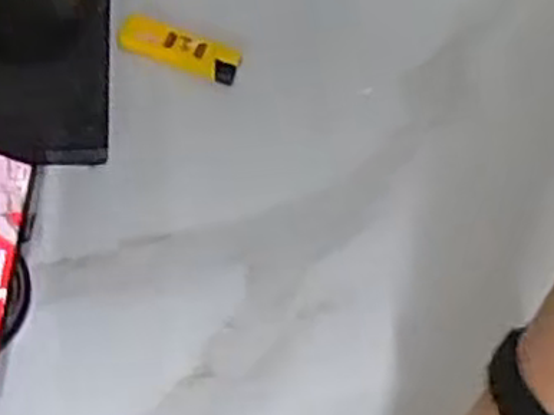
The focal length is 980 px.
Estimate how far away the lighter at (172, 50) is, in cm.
65.1
